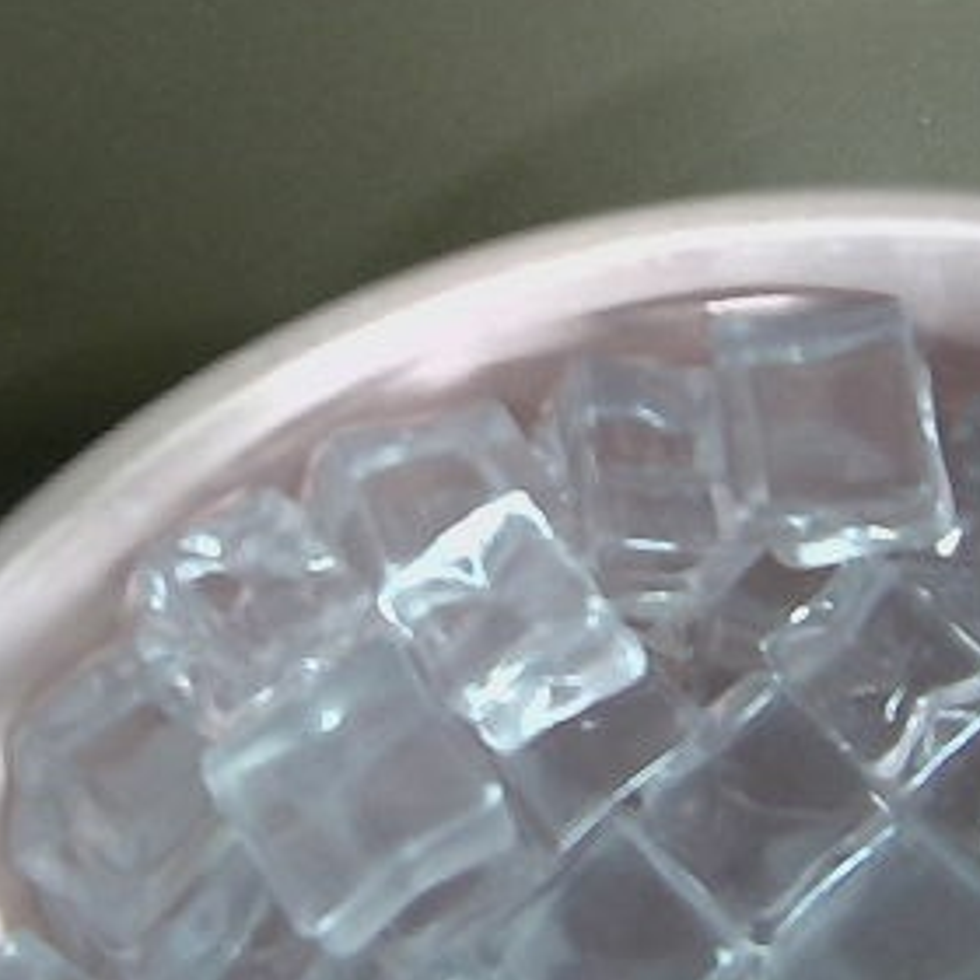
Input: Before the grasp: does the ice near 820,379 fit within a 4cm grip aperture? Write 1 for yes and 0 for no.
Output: 1
